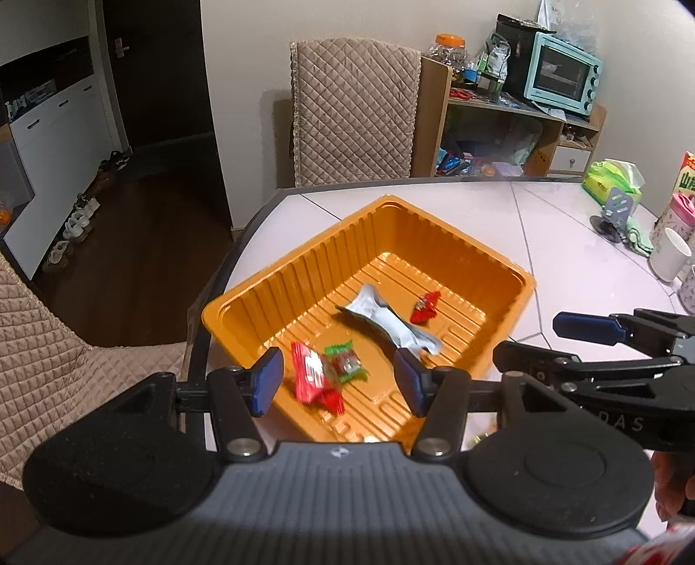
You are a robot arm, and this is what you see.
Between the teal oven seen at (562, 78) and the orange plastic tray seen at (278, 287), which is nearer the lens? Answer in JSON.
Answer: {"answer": "orange plastic tray"}
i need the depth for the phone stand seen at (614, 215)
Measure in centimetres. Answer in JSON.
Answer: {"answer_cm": 46.1}
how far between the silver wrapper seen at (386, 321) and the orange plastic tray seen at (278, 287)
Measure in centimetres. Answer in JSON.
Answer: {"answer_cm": 11.2}
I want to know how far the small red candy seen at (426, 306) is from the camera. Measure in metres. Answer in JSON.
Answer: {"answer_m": 0.337}
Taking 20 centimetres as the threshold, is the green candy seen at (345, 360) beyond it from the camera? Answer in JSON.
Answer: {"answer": true}
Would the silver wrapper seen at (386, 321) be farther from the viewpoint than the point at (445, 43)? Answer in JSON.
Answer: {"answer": false}
